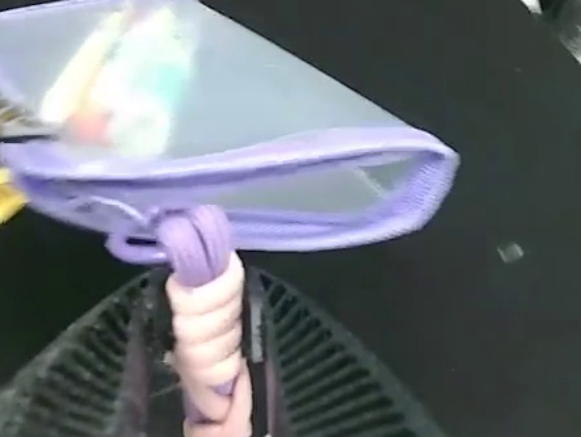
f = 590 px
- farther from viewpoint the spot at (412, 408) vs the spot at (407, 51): the spot at (407, 51)
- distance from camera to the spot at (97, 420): 0.09 m
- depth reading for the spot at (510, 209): 0.42 m
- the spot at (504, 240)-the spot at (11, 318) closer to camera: the spot at (11, 318)
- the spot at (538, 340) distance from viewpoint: 0.41 m
